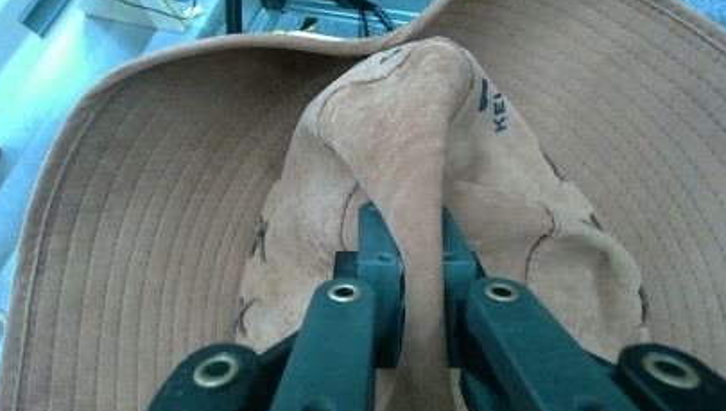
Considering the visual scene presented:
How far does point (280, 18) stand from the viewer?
4.643 feet

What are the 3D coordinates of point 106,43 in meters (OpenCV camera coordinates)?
(-1.003, -0.631, 1.508)

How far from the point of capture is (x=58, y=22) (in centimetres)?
108.5

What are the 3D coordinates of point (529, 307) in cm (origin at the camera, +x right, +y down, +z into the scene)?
(2.9, 1.8, 6.9)

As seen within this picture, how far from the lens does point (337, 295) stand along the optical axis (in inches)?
2.91

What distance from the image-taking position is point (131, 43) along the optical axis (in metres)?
1.479

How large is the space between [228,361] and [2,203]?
1784 millimetres

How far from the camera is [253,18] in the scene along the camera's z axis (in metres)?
1.413

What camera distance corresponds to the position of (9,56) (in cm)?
101.9

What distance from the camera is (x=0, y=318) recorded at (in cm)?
115.1

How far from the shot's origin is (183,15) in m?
1.411

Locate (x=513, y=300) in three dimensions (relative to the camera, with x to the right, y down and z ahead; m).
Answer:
(0.028, 0.017, 0.071)

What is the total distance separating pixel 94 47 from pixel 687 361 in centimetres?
194.4

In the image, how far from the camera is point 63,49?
5.087 ft
